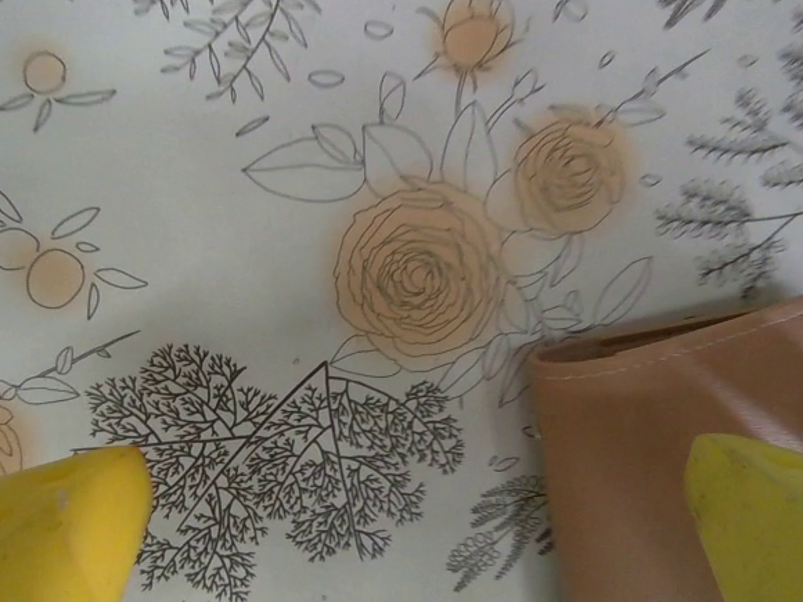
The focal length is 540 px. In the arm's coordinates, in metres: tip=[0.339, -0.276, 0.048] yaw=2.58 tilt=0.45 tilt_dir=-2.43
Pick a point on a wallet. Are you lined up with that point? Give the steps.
Wallet: at (625, 400)
Where the gripper would land: (396, 416)
Offset right in the picture ≈ 0.046 m
Offset up in the picture ≈ 0.005 m
Picture right, in the arm's axes = (cos(yaw), sin(yaw)) = (cos(2.58), sin(2.58)) = (-0.846, 0.533)
Picture up, in the arm's axes = (-sin(yaw), cos(yaw)) = (-0.533, -0.846)
Move = offset right × picture right + offset up × picture up = 0.046 × (-0.846, 0.533) + 0.005 × (-0.533, -0.846) = (-0.042, 0.020) m
Target = tip + move = (0.339, -0.276) + (-0.042, 0.020) = (0.297, -0.256) m
Length of the move = √((-0.042)² + 0.020²) = 0.047 m
Lined up (within 0.02 m)? 0.047 ≥ 0.02, so no
